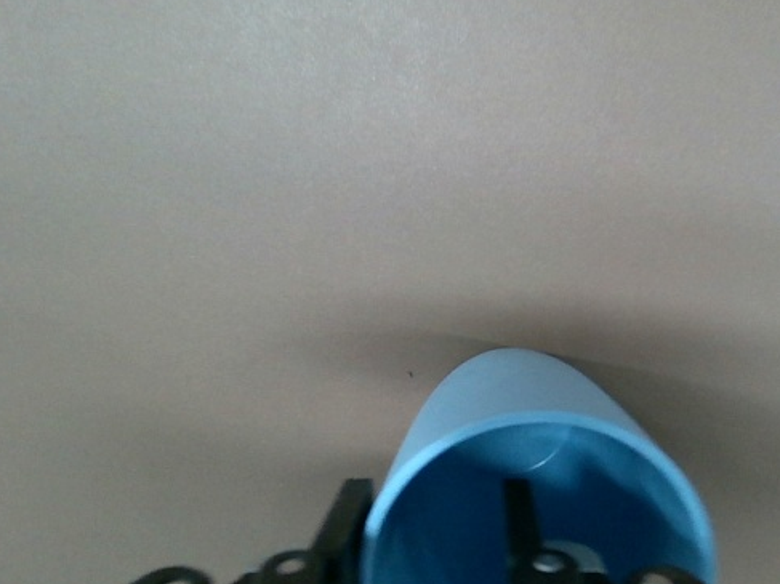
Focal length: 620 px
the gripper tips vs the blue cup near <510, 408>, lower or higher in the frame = lower
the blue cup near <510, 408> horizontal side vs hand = right
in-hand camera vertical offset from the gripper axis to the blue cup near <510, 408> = up 3.5 cm
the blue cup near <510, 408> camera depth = 14.0 cm
